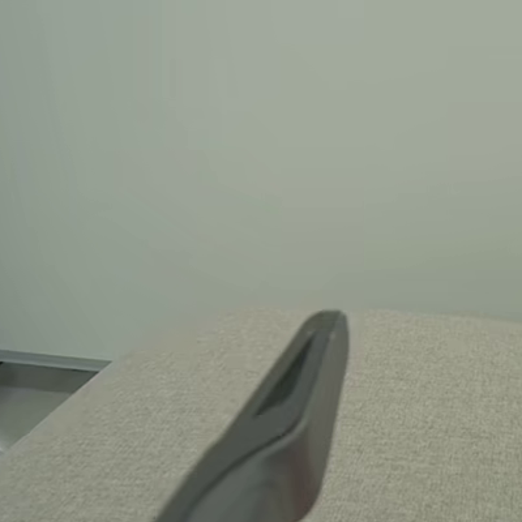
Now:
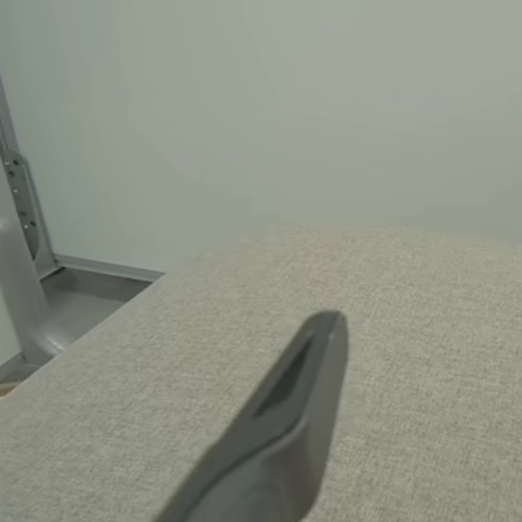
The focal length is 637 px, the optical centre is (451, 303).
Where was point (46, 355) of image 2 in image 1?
out of view
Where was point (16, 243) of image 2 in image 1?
out of view
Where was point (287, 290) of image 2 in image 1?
[220, 382]
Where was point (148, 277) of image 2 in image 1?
[93, 366]
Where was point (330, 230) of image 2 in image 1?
[265, 315]
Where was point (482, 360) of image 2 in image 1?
[411, 441]
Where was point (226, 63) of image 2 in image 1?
[160, 150]
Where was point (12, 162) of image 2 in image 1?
out of view
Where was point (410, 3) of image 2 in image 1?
[336, 86]
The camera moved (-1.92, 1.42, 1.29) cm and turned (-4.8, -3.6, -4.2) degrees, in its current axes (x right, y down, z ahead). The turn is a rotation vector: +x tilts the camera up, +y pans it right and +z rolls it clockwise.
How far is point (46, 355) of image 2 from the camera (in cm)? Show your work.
In image 1: out of view, so can't triangulate
Depth ≈ 73.2 cm
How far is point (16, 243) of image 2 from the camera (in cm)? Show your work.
In image 1: out of view, so can't triangulate
Depth ≈ 69.7 cm
